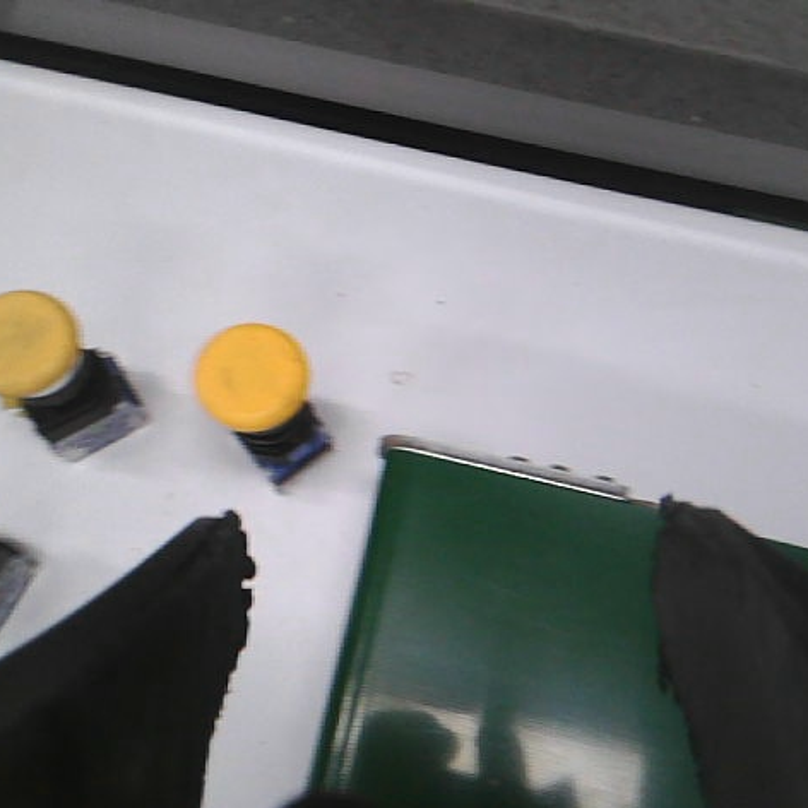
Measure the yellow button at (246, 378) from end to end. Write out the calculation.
Actual size ≈ 3.6 cm
Endpoints: (196, 378), (308, 378)
Size in the image = 308 - 196 = 112 px
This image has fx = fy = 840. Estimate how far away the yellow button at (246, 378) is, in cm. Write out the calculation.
Distance from the camera = focal length · actual size / size in the image = 840 · 3.6 / 112 = 27.0 cm
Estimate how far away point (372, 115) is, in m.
0.415
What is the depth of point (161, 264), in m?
0.373
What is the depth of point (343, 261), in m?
0.380
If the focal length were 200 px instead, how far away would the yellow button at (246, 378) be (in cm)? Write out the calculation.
Distance from the camera = focal length · actual size / size in the image = 200 · 3.6 / 112 = 6.4 cm
